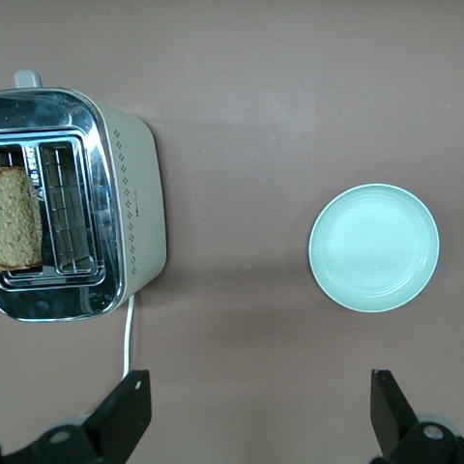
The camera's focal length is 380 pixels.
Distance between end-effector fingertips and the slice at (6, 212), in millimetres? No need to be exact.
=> 361 mm
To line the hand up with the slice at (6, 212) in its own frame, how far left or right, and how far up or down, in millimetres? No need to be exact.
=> left 276 mm / up 68 mm
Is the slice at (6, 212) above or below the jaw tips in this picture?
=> above
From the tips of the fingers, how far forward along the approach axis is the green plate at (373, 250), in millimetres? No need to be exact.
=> 423 mm
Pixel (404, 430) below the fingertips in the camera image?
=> yes
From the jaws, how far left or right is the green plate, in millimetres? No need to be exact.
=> right 147 mm
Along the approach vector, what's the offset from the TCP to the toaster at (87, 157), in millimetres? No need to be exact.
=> 233 mm
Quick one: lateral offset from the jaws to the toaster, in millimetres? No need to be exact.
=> left 195 mm
